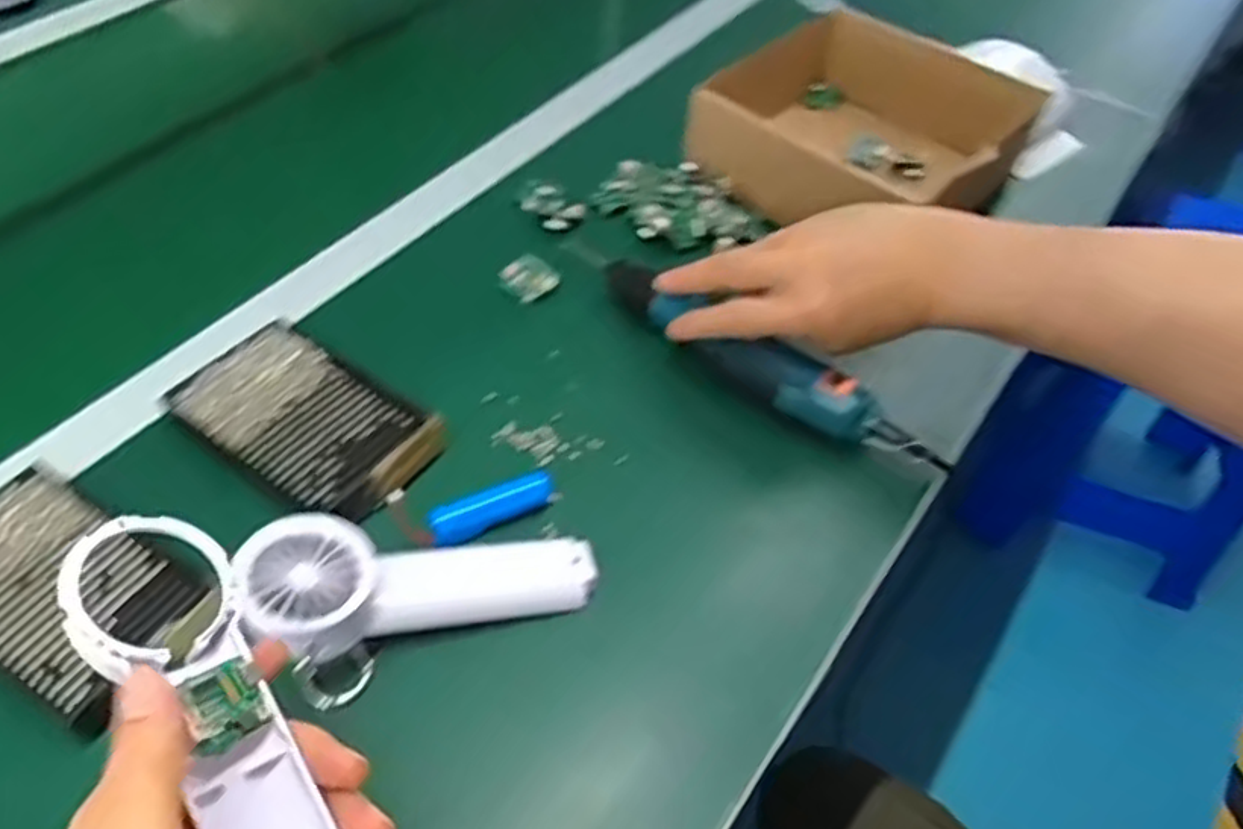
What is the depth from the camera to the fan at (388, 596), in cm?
44.6
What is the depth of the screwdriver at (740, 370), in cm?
56.7
